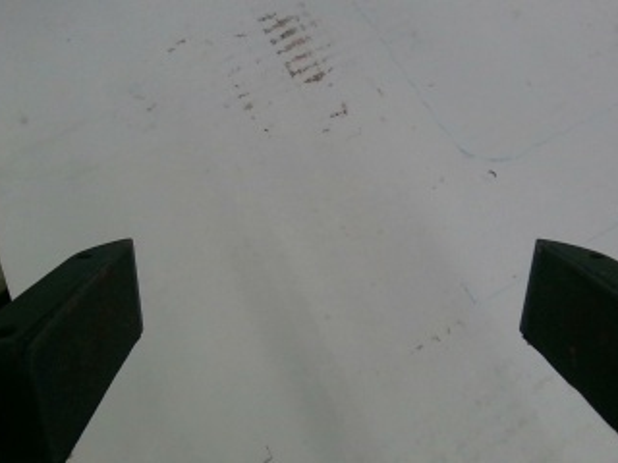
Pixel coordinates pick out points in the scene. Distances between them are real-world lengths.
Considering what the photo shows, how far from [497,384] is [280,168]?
18.8cm

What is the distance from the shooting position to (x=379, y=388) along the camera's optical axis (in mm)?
243

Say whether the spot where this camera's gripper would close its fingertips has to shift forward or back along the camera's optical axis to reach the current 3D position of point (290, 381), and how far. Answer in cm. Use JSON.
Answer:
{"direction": "forward", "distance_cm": 12.9}

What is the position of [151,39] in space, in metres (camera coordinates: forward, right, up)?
(0.310, -0.119, 0.145)

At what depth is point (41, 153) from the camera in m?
0.275

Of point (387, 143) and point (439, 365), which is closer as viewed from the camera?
point (439, 365)

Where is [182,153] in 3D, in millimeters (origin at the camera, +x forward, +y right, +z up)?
(282, -86, 53)

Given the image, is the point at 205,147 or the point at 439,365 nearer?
the point at 439,365

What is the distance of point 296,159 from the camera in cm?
28.6

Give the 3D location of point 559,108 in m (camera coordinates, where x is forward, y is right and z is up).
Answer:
(0.315, 0.184, 0.090)

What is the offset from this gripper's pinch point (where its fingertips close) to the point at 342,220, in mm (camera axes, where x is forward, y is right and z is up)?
(162, 18, 13)

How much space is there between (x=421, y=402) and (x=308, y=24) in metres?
0.279

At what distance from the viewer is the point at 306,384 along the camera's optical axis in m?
0.241

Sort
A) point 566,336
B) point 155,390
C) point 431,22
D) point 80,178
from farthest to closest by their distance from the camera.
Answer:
1. point 431,22
2. point 80,178
3. point 155,390
4. point 566,336

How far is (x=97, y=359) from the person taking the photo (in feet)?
0.238

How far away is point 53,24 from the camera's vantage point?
1.012ft

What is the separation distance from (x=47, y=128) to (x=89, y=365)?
0.272 m

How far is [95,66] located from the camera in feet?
0.982

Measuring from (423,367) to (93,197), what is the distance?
232 mm

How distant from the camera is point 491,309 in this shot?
10.34 inches

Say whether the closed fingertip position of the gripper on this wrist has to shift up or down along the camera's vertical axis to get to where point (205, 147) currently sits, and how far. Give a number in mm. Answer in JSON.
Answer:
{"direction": "up", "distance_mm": 64}

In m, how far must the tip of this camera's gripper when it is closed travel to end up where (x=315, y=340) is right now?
0.149

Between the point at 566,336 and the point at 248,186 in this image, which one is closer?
the point at 566,336

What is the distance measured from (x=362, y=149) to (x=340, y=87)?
0.052 meters

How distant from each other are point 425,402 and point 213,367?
12.4 cm

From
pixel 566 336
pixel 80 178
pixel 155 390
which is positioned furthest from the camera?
pixel 80 178

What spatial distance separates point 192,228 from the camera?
266 millimetres
